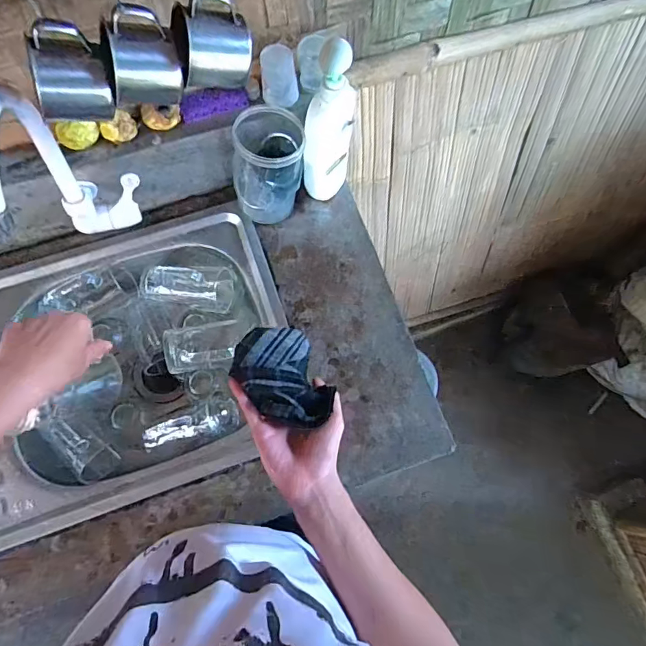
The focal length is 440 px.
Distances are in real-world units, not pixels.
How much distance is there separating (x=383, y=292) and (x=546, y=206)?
702mm

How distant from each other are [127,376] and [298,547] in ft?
1.44

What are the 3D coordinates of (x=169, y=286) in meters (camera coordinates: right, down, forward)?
(-0.244, -0.058, 0.698)

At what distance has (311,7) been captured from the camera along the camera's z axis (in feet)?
1.93

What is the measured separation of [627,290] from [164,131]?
1.36 m

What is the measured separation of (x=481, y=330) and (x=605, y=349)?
0.37 m

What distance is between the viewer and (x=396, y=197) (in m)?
0.95

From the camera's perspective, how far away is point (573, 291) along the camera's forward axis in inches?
59.02

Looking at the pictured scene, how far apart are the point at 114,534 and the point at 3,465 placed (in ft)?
0.60

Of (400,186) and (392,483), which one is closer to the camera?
(400,186)

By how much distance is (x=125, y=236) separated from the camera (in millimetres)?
700

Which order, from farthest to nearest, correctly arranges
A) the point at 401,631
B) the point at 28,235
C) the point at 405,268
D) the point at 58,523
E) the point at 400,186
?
the point at 405,268 → the point at 400,186 → the point at 28,235 → the point at 58,523 → the point at 401,631

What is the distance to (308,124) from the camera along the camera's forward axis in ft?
1.93

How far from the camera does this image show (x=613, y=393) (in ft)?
4.92

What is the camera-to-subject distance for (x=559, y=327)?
1.40 meters

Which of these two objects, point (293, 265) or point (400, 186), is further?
point (400, 186)

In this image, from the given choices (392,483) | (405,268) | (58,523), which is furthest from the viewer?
(392,483)

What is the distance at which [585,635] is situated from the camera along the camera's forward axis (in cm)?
124.5

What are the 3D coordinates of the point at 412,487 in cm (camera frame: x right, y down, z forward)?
(29.1, 53.6, 143.1)

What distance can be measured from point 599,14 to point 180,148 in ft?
2.28

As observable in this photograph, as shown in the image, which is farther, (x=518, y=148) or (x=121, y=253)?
(x=518, y=148)

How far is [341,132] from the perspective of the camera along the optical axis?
614mm

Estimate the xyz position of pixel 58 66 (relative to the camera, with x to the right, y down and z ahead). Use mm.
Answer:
(-234, -226, 389)
